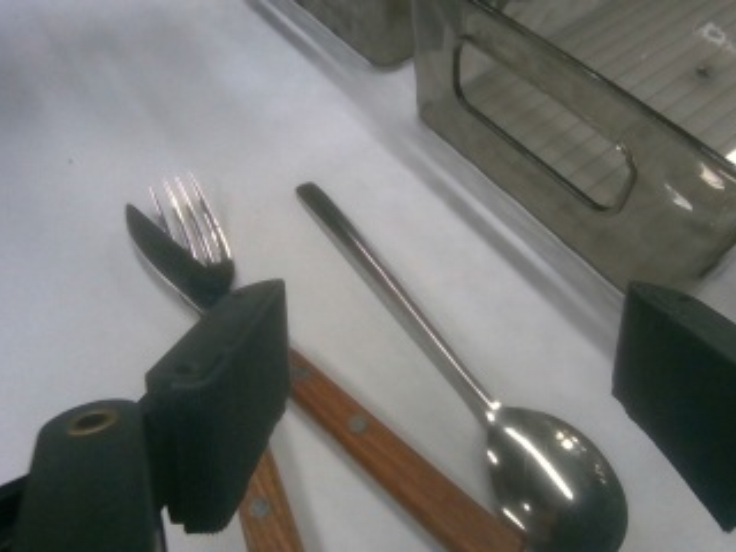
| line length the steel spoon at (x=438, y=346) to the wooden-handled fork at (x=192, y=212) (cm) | 12.8 |
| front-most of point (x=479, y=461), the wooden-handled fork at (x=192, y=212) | point (x=479, y=461) |
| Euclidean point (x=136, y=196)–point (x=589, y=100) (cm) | 20.0 |
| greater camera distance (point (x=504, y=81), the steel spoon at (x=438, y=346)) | point (x=504, y=81) |
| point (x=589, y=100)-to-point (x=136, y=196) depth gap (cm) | 9.8 |
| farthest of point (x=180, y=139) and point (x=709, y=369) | point (x=180, y=139) |
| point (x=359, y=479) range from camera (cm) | 16.5 |
